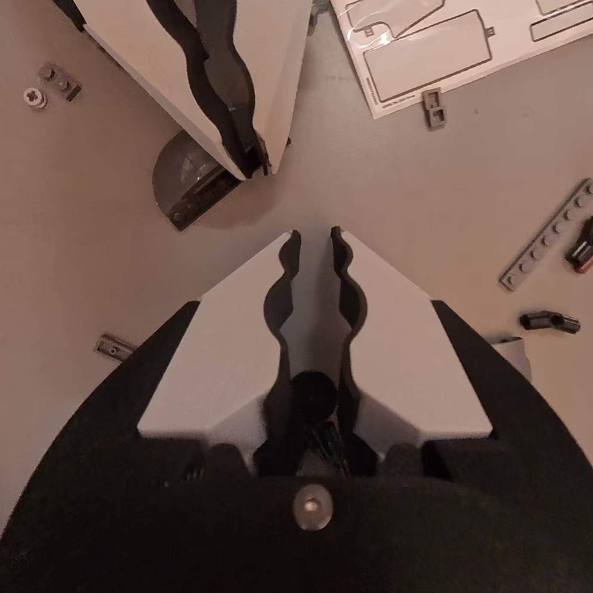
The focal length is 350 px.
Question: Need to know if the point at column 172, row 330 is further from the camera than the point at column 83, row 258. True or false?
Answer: False.

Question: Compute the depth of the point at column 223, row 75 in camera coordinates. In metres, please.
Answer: 0.150 metres.

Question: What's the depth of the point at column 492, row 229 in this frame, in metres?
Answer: 0.156 metres.

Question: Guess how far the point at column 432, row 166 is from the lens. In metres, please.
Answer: 0.153 metres.

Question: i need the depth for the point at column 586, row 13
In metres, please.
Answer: 0.143 metres.

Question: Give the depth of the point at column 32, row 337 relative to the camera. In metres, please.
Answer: 0.163 metres.

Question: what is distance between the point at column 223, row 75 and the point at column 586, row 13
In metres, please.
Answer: 0.171 metres.

